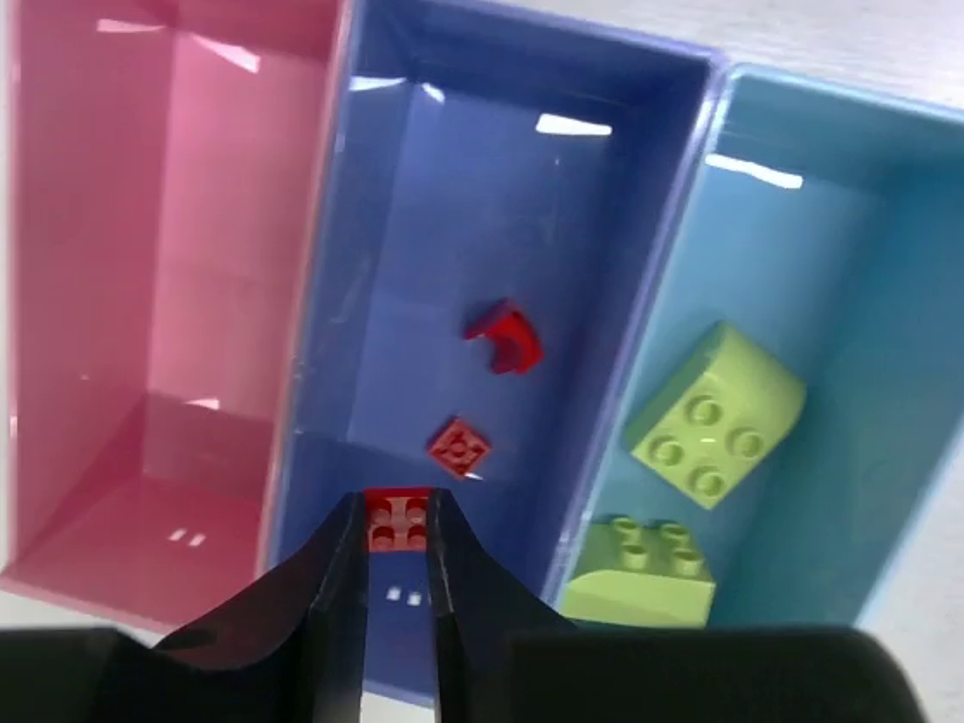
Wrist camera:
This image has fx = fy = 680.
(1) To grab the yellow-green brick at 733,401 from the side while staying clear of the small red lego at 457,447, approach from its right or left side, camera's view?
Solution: right
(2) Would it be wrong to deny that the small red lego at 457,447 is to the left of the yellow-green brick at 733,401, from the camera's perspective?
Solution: yes
